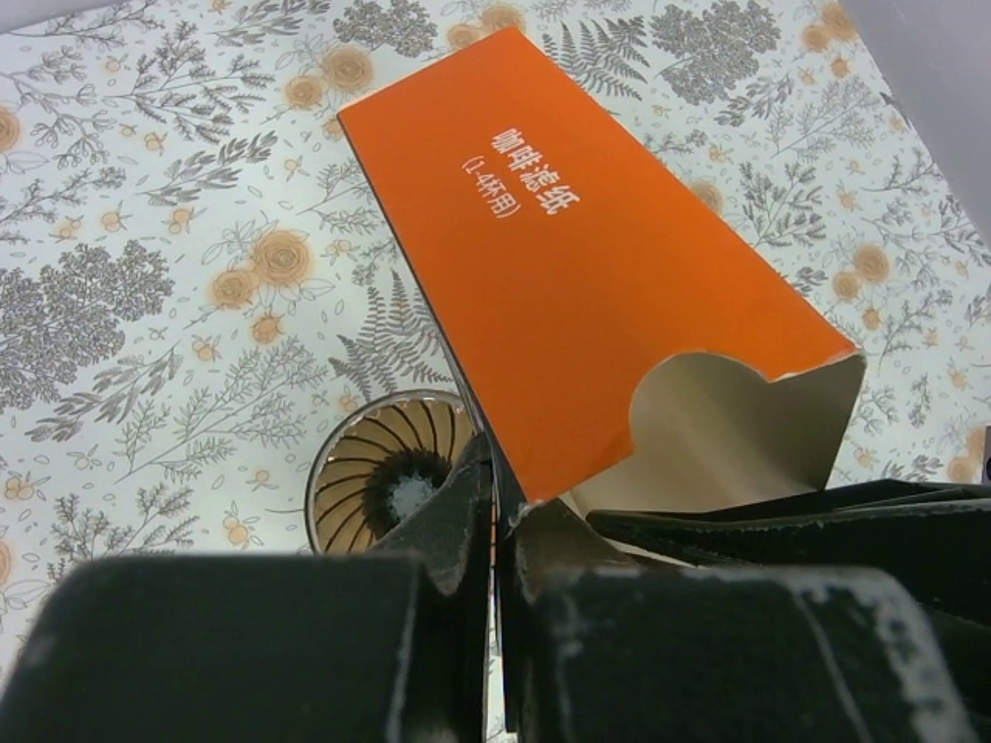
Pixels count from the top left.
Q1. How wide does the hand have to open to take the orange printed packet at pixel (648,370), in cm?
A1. Roughly 5.4 centimeters

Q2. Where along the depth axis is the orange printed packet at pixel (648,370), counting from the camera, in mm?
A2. Roughly 98 millimeters

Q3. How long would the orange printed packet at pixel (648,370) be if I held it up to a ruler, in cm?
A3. Roughly 13.3 centimeters

